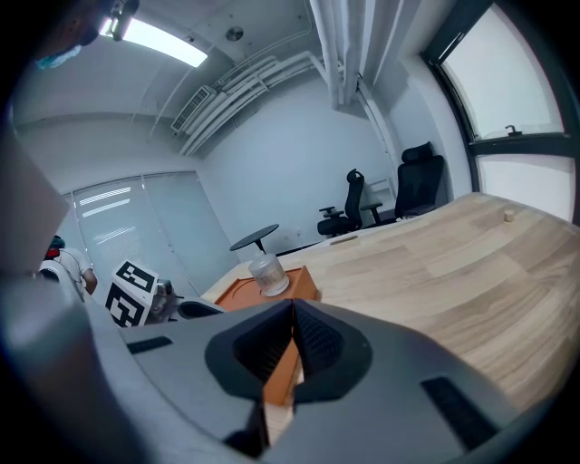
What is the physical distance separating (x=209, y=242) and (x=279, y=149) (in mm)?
2012

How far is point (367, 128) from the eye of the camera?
4.988ft

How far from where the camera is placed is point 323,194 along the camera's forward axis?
6.674ft

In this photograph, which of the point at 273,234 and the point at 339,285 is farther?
the point at 273,234

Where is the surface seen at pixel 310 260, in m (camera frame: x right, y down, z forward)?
(0.072, 0.114, 0.518)

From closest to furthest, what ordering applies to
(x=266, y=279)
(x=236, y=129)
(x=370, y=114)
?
(x=266, y=279)
(x=370, y=114)
(x=236, y=129)

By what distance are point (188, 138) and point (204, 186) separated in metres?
1.089

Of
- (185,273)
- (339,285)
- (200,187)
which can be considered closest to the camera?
(339,285)

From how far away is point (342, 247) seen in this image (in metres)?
0.504

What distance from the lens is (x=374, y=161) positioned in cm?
164.7

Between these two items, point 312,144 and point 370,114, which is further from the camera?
point 312,144

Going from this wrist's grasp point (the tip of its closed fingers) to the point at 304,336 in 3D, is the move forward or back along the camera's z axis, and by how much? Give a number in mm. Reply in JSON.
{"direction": "back", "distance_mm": 21}

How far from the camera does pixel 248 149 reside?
210.6 cm

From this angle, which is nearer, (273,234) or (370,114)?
(370,114)

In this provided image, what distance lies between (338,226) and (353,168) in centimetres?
90.7

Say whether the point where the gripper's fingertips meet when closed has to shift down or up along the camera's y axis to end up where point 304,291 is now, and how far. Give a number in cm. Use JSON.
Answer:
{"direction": "down", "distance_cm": 7.5}

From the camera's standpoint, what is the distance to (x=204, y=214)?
90.40 inches

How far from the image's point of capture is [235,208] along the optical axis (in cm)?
252.1

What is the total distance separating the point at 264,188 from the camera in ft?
7.387

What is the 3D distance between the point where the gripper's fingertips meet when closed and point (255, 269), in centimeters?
18.2

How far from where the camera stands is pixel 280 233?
2.465m

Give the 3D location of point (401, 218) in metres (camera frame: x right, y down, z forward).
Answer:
(1.058, -0.119, 1.116)

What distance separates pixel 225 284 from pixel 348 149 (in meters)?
2.137

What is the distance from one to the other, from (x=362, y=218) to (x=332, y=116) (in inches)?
63.54

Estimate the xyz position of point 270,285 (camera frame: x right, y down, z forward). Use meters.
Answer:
(-0.045, 0.118, 0.279)

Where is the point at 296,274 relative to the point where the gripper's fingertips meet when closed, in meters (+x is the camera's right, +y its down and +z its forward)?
(0.019, 0.051, 0.215)

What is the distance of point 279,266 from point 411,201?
134.7 centimetres
